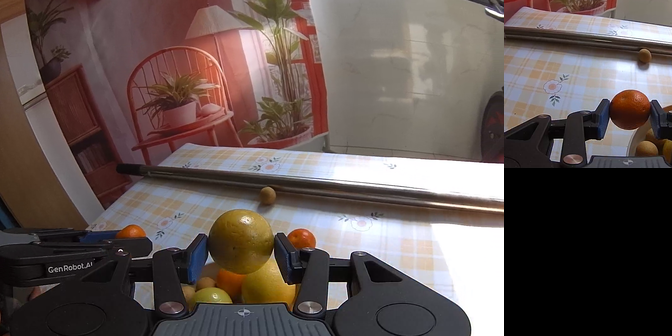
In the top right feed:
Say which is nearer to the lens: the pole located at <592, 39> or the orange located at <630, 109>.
the orange

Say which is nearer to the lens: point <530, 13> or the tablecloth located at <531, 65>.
the tablecloth located at <531, 65>

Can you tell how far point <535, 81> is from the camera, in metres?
0.323 m

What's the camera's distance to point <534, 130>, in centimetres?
9.8 cm

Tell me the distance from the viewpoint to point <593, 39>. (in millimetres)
379 mm

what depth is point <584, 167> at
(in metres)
0.063 m

